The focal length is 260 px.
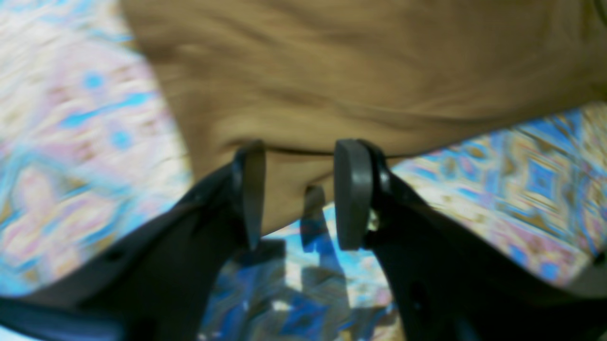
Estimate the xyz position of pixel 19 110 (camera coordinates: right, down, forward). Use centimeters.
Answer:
(-20.2, -4.4, 17.6)

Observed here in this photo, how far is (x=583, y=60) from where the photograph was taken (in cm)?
25.3

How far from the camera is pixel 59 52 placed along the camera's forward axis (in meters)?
0.19

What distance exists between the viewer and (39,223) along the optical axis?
0.17 m

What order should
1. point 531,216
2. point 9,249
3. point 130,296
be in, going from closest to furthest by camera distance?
point 130,296 → point 9,249 → point 531,216

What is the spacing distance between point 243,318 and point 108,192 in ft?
0.42

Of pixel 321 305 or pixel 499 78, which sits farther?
pixel 499 78

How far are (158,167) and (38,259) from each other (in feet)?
0.31

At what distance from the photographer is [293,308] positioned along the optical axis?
18.6 centimetres

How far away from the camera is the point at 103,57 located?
191 millimetres

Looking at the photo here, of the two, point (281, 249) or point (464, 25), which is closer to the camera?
point (281, 249)

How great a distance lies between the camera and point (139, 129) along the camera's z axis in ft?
0.61

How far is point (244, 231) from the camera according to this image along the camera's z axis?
0.10m

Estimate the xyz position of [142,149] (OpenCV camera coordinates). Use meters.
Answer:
(-0.120, -0.017, 0.186)

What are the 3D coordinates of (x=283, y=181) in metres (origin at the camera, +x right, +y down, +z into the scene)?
(-0.019, 0.007, 0.193)

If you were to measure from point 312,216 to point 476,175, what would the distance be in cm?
15.3

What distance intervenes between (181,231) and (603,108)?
41.2cm

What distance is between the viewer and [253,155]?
4.01 inches

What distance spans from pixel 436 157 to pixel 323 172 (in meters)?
0.10

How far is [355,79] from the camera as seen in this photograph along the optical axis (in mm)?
216

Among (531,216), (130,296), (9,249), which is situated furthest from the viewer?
(531,216)

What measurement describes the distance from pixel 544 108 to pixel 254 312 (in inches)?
12.52
